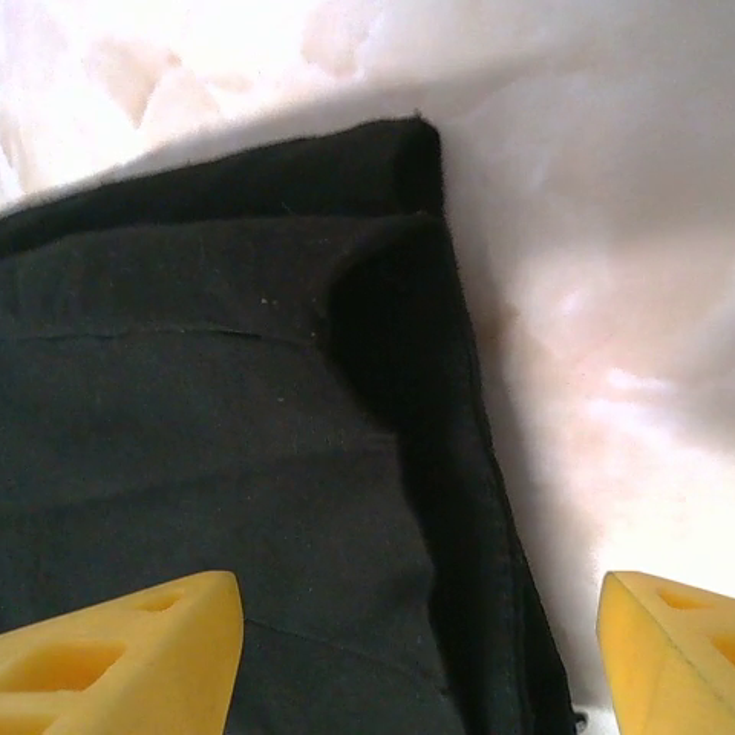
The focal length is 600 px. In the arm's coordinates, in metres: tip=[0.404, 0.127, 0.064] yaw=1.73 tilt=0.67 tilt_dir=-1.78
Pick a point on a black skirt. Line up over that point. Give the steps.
Black skirt: pixel (187, 414)
Spot straight below the gripper: (557, 491)
Error right in the image: about -0.117 m
Error up in the image: about 0.002 m
Image right, in the arm's axes = (cos(yaw), sin(yaw)) = (cos(1.73), sin(1.73)) = (-0.159, 0.987)
Image up, in the arm's axes = (-sin(yaw), cos(yaw)) = (-0.987, -0.159)
Move = error right * image right + error up * image up = -0.117 * (-0.159, 0.987) + 0.002 * (-0.987, -0.159) = (0.017, -0.116) m
New position = tip + move = (0.404, 0.127) + (0.017, -0.116) = (0.421, 0.011) m
Distance to move = sqrt(0.017^2 + (-0.116)^2) = 0.117 m
Lined up to begin with (within 0.02 m)? 0.117 >= 0.02, so no
